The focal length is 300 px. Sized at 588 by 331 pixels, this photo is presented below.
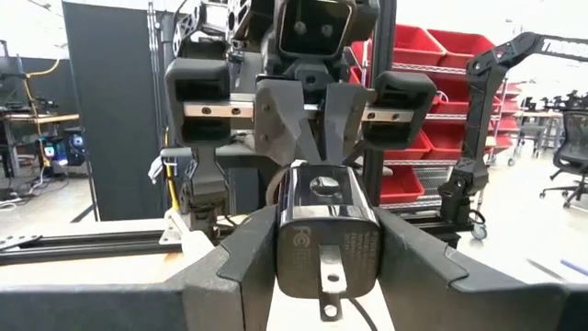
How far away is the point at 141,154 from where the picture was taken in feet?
7.664

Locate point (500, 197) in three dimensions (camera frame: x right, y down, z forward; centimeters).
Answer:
(261.2, 36.9, 378.3)

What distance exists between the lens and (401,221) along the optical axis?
9.2cm

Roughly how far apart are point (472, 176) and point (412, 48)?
6.397 ft

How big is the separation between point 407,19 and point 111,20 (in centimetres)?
239.3

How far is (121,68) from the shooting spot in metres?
2.148

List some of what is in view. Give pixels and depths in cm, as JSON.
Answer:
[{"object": "black USB charger block", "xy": [323, 229], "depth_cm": 8.5}]

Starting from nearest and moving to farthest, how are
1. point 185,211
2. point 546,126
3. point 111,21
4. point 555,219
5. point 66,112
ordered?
point 185,211
point 111,21
point 555,219
point 66,112
point 546,126

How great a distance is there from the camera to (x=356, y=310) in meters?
0.444

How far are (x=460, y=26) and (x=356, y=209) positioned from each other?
3.507 metres

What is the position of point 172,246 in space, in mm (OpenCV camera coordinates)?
(-247, 156, 590)

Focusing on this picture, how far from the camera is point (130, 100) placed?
2222mm

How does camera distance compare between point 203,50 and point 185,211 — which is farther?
point 185,211

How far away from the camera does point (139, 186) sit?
2.379m

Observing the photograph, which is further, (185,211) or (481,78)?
(481,78)

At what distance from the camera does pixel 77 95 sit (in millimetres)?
2123

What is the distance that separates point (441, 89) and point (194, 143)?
8.148 ft

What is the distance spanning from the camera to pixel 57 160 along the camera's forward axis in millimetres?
3803
